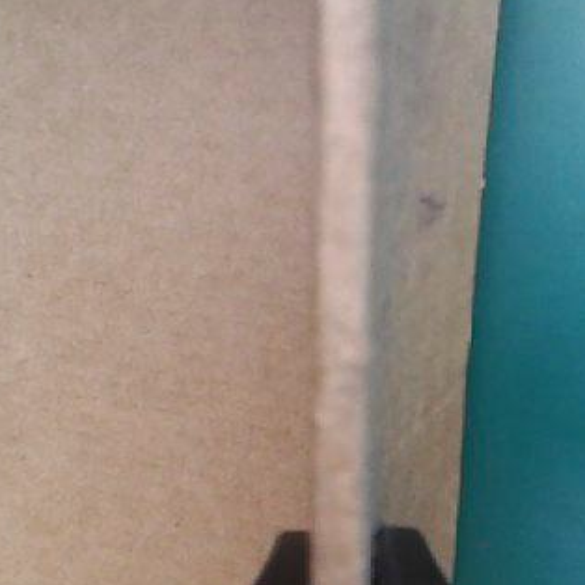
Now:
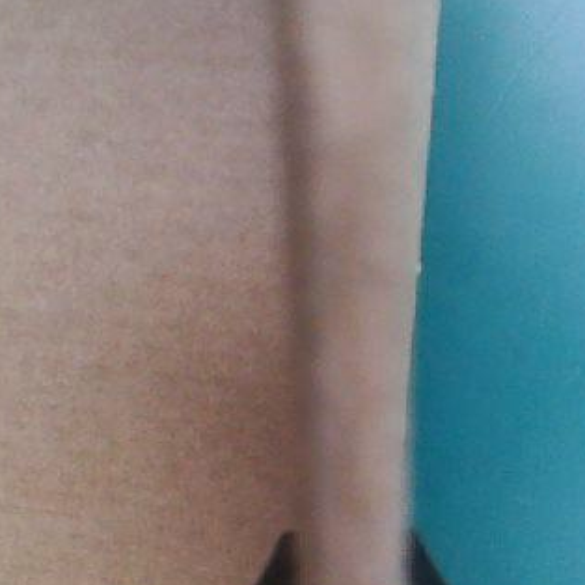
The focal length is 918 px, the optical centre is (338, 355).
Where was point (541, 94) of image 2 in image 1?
out of view
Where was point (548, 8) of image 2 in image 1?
out of view
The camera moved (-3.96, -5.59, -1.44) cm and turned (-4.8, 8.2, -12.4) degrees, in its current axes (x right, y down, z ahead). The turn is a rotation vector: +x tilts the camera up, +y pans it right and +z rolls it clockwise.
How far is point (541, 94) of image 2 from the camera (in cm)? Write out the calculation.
Match in image 1: out of view, so can't triangulate
Depth by eye: about 17.5 cm
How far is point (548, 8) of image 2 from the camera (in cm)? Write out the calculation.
Match in image 1: out of view, so can't triangulate
Depth by eye: about 17.1 cm
